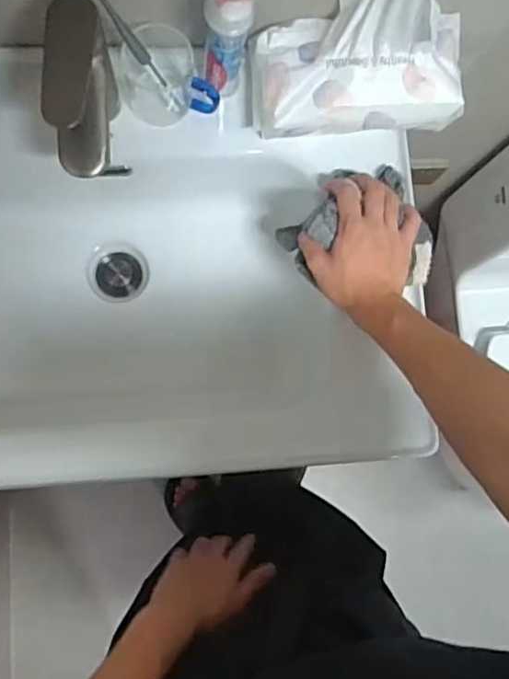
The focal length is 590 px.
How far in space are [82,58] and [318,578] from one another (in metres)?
0.527

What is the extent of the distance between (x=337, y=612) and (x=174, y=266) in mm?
460

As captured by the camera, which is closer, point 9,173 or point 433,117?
point 433,117

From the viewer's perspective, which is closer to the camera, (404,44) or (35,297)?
(404,44)

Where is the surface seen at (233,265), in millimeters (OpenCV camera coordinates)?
(-28, -99, 787)

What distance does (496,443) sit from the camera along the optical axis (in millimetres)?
409

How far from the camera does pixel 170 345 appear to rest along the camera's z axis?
801mm

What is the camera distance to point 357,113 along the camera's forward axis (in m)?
0.605

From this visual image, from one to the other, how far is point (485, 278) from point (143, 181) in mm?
698

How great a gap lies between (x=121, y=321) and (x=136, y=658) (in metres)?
0.409

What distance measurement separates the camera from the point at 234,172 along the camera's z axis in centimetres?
75.2

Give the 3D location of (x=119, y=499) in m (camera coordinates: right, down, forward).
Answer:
(-0.317, 0.374, 1.397)

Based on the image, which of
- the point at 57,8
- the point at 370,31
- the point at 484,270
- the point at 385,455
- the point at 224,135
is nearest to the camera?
the point at 57,8

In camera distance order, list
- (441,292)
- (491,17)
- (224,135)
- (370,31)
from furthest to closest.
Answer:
(441,292) → (491,17) → (224,135) → (370,31)

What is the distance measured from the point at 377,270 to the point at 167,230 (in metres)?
0.309

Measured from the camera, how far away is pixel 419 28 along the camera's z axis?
1.838 feet

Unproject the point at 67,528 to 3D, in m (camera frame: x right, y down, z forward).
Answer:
(-0.430, 0.435, 1.374)

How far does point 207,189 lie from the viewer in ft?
2.502

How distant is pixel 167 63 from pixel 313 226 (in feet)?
0.824

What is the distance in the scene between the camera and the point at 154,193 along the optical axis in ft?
2.502

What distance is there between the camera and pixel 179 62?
649mm

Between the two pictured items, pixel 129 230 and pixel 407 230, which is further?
pixel 129 230

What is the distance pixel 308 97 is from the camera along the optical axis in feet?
1.959
